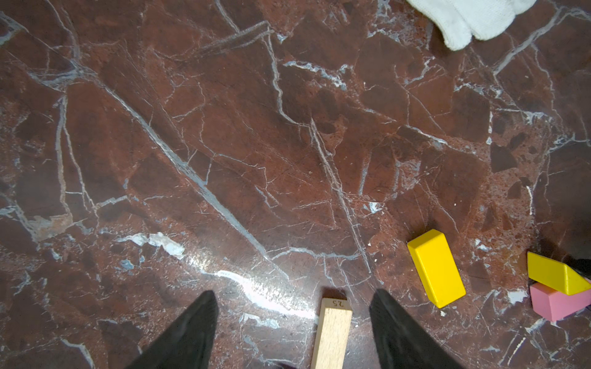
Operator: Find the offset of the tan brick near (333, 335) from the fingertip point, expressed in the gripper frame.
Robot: I'd say 3.4 cm right, 10.5 cm down and 4.3 cm forward.
